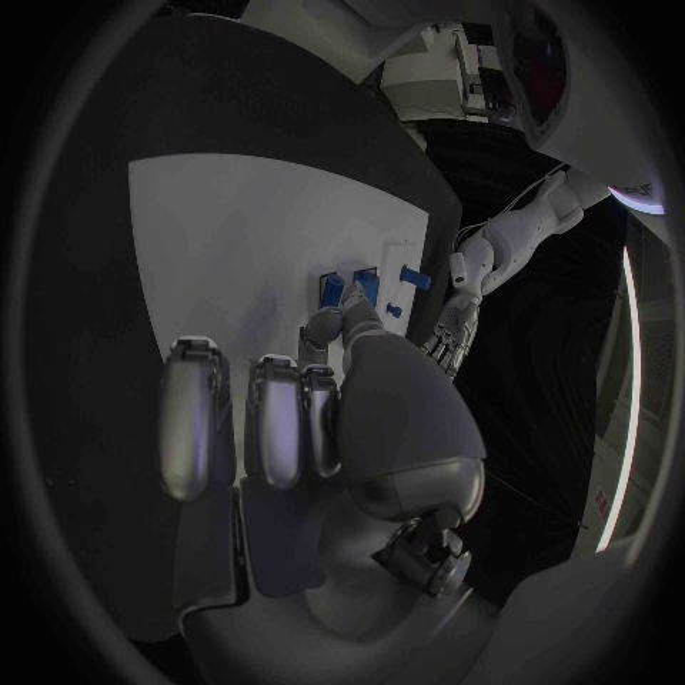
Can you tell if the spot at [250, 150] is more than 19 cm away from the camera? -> No.
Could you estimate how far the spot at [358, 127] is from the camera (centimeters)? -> Roughly 14.2 cm.
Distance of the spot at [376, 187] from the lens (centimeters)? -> Roughly 18.7 cm.
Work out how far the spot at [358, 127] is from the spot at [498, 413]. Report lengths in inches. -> Roughly 41.4 in.
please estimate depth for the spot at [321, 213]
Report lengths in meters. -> Roughly 0.147 m.
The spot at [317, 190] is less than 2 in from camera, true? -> No.
